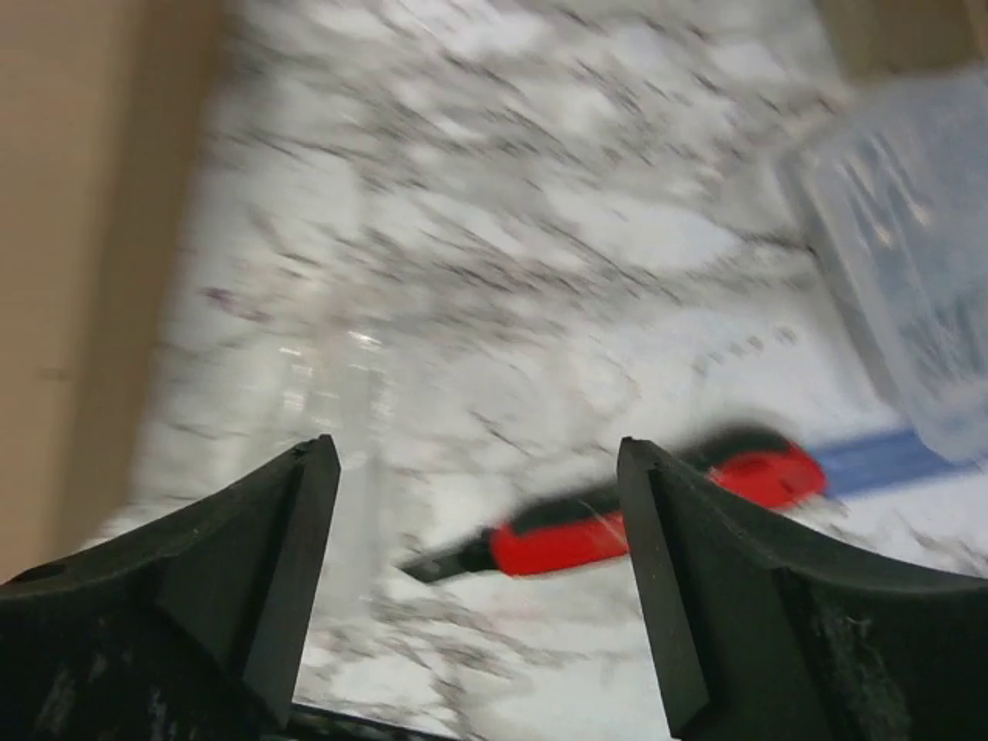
[request] Would the test x > width / 2 evaluate to true for the box at [108, 77]?
[reply] no
[request] To blur out the part of the box at [108, 77] for privacy, which half of the image should I blur, right or left?
[reply] left
